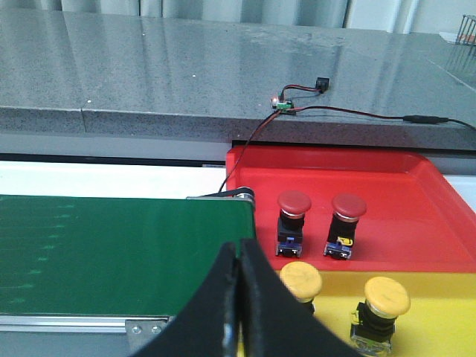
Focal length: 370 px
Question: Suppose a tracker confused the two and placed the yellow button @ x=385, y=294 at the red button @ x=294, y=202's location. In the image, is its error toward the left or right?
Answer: left

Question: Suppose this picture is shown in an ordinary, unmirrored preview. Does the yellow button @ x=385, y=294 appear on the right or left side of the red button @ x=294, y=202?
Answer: right

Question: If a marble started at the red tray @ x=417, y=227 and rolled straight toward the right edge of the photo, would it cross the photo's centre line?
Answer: no

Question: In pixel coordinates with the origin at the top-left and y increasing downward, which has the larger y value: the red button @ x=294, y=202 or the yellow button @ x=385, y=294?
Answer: the yellow button

